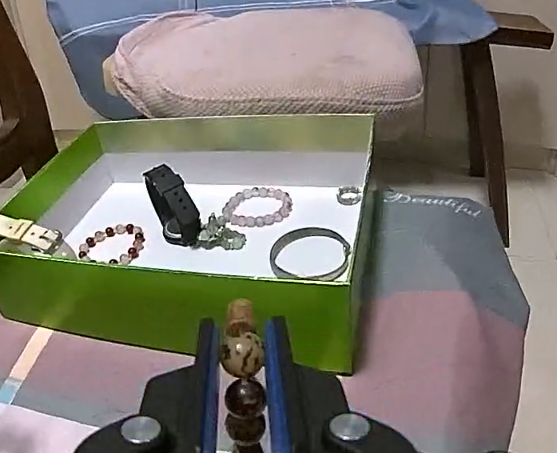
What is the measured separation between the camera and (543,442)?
2.073 feet

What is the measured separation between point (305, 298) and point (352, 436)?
0.175 metres

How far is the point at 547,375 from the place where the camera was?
0.729 metres

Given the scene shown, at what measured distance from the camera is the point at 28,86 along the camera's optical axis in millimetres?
431

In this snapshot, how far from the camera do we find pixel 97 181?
469 mm

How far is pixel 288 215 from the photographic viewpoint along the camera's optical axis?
414 mm

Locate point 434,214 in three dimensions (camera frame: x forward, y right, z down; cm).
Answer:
(39.2, 12.9, -0.9)

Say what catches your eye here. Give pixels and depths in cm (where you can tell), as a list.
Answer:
- cream strap (25, 234): 32.7 cm
- small ring (349, 192)
- green box (172, 292): 27.0 cm
- black watch (170, 192): 38.0 cm
- pink cushion (269, 64): 52.2 cm
- grey bangle (308, 253)

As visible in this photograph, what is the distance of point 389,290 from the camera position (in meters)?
0.331

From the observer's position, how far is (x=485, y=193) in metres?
1.146

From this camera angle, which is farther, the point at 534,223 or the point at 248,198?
the point at 534,223

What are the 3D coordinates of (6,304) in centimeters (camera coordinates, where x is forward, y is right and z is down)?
(32.8, -20.4, 6.1)

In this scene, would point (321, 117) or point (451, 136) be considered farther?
point (451, 136)

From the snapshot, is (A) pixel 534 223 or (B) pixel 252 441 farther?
(A) pixel 534 223

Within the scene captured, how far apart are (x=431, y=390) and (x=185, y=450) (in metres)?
0.221

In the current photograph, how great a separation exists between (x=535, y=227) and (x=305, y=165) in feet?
2.770

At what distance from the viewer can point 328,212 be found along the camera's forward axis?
0.412 metres

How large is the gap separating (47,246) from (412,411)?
0.265 meters
